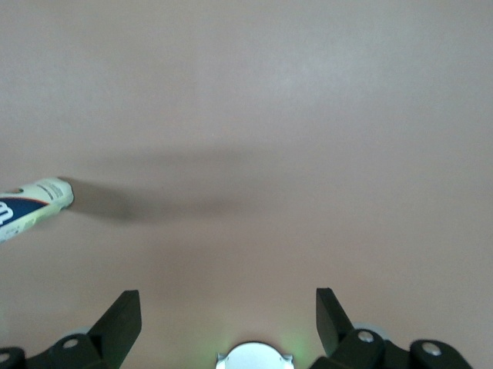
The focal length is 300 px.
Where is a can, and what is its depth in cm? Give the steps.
Pixel: (28, 204)
Edge pixels: (21, 187), (39, 221)
Size in the image = √((39 − 21)² + (221 − 187)²) = 38 px
Physical size ≈ 6.8 cm
Distance from the camera = focal length × physical size ÷ size in the image = 300 × 6.8 ÷ 38 = 53.7 cm
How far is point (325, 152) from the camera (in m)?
0.587
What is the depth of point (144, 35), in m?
0.546
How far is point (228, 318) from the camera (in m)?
0.697
